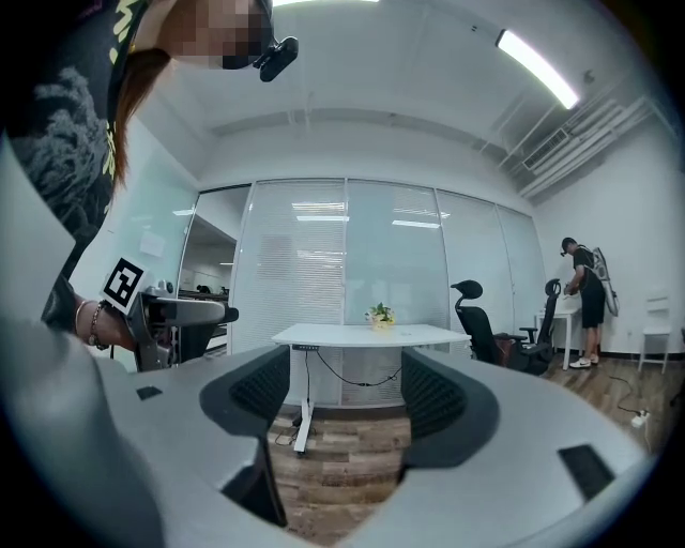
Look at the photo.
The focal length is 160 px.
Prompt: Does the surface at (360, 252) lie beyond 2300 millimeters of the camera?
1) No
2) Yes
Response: 1

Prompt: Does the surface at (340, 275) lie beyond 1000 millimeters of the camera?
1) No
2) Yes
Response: 2

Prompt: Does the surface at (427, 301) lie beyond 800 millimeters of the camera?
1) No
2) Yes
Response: 2

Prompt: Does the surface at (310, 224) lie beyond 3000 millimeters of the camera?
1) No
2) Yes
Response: 1

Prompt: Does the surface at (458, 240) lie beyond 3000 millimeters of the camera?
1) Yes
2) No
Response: 2

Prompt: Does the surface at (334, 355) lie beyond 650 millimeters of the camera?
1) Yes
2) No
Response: 1

